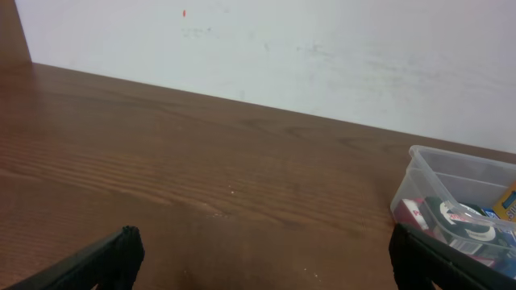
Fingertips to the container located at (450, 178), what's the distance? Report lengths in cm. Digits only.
37.6
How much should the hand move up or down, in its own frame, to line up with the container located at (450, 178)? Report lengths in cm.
12.8 down
